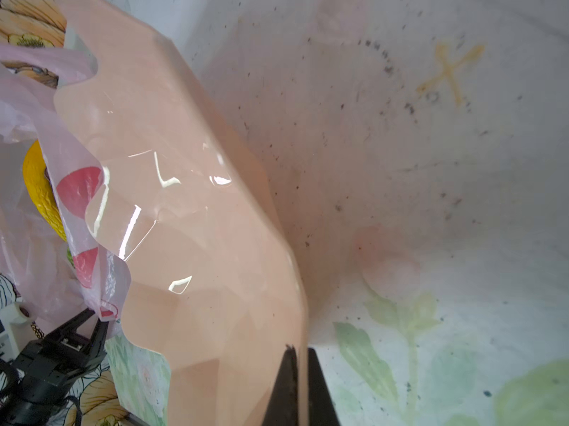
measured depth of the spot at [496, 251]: 0.097 m.
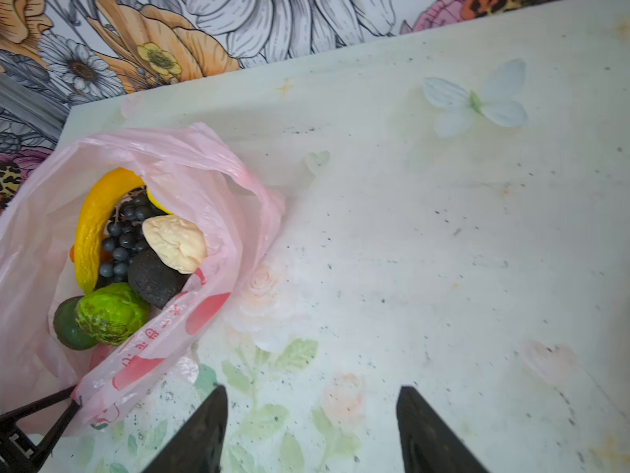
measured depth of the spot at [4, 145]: 0.522 m.
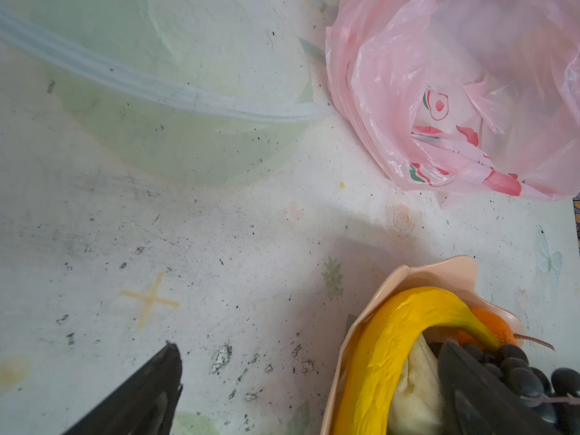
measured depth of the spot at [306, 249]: 0.224 m.
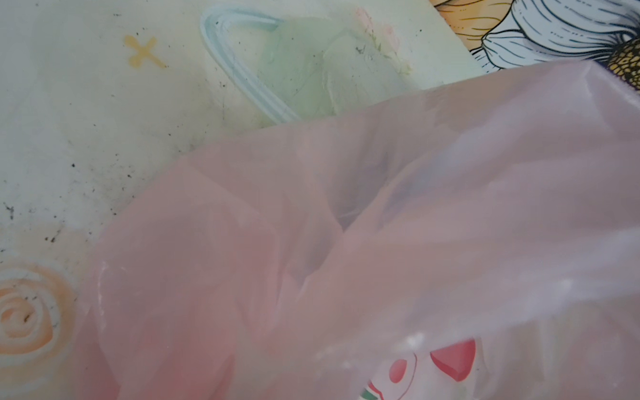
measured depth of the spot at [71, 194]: 0.119 m.
